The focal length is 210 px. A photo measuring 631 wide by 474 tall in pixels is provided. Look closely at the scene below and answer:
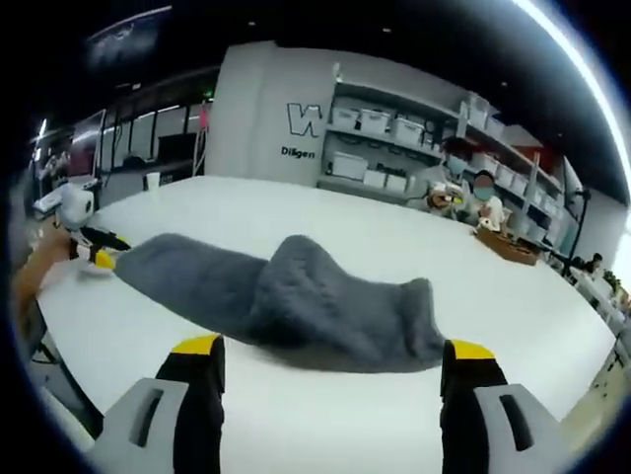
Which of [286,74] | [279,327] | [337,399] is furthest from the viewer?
[286,74]

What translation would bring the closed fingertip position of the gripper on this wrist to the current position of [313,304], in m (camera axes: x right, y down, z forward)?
(-0.026, 0.012, 0.103)

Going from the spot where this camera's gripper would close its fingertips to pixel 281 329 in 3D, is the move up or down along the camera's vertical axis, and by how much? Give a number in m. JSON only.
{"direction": "down", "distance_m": 0.035}

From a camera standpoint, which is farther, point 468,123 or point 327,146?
point 327,146

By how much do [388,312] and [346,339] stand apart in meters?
0.098

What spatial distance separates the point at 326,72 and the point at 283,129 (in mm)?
1023

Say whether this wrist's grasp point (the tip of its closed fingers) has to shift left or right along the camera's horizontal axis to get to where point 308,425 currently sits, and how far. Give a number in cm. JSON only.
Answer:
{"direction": "left", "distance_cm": 2.7}

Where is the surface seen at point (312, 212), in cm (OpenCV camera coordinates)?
(-4.9, -11.3, 70.7)

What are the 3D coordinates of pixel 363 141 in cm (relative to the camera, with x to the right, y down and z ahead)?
(48.2, -135.8, 245.8)

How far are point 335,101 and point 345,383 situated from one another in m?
2.863

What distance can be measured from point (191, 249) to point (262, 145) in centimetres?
261.0

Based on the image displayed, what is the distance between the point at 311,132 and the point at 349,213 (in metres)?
2.172

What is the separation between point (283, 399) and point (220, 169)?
299.0 centimetres

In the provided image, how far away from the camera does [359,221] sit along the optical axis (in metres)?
0.709

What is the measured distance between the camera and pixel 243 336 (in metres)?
0.213

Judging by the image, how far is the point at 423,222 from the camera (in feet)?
2.967

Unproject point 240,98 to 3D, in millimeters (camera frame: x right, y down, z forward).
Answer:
(-1146, -1956, 2083)

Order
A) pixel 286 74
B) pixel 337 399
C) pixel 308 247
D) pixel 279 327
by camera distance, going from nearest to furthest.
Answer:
pixel 337 399
pixel 279 327
pixel 308 247
pixel 286 74

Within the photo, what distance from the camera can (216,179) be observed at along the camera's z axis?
1067 millimetres

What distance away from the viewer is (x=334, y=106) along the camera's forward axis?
7.401 ft

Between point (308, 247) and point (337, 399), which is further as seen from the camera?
point (308, 247)

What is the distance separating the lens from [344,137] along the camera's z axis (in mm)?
2445

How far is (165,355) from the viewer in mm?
153

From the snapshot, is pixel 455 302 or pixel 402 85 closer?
pixel 455 302

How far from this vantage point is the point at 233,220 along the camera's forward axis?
52.6cm

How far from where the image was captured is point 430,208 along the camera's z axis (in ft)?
4.080

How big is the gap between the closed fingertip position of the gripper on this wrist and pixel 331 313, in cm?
11.7
